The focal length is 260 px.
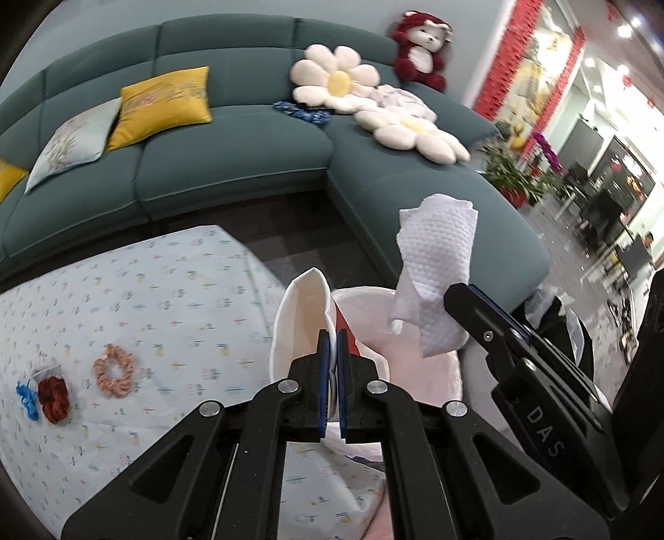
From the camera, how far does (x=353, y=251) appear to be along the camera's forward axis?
1.082 m

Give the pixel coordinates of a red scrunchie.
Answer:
(53, 399)

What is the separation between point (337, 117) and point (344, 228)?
1.676 feet

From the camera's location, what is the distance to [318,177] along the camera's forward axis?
2.943ft

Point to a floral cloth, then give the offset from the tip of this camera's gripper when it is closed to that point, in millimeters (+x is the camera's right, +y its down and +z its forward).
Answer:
(145, 312), offset (-280, 28, 174)

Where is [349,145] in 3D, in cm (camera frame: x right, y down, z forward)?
(5.8, -44.8, 84.5)

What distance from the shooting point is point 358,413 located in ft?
0.232

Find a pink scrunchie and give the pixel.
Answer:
(113,371)

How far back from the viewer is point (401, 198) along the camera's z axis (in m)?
0.686

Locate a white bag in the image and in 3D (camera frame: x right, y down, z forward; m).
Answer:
[419, 374], at (0.155, 0.186, 0.412)

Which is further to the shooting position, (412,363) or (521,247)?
(521,247)

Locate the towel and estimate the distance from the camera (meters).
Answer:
(436,257), 0.138 meters

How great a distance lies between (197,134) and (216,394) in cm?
80.6

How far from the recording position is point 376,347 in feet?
1.608

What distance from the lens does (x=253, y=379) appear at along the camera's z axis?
0.961 ft

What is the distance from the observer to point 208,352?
0.299 m

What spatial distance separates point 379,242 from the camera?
0.693 metres

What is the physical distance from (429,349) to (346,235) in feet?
3.299

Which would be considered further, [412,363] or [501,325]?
[412,363]

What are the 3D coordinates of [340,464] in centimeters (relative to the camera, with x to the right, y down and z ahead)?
(1.3, 33.2, 34.5)

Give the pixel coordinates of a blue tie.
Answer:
(26,399)

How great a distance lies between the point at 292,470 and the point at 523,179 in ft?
6.381

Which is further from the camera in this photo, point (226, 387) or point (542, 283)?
point (542, 283)
